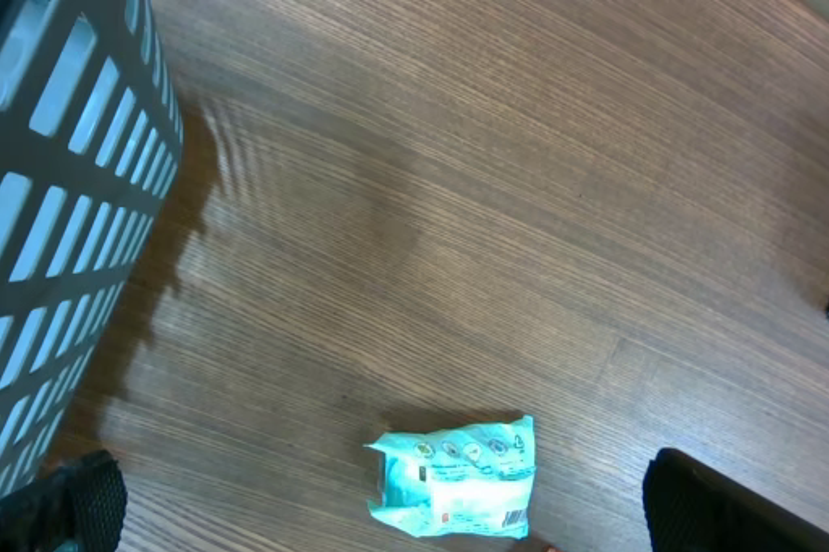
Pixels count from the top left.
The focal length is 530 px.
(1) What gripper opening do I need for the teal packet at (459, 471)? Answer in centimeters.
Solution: Approximately 6.2 cm.
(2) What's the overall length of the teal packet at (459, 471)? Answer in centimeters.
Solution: Approximately 9.7 cm.
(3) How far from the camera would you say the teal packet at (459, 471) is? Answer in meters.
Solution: Approximately 0.318 m.
